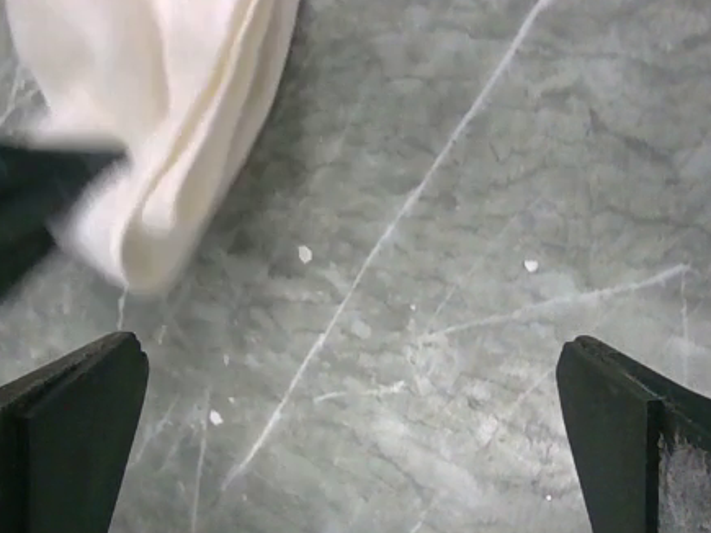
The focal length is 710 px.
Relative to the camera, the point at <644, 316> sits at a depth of twenty centimetres.
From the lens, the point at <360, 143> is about twenty-six centimetres away.
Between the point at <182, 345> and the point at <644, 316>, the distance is twenty-two centimetres.
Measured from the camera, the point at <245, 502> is thirty-one centimetres away.
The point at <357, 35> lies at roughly twenty-six centimetres from the camera.
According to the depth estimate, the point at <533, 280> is twenty-two centimetres from the camera.
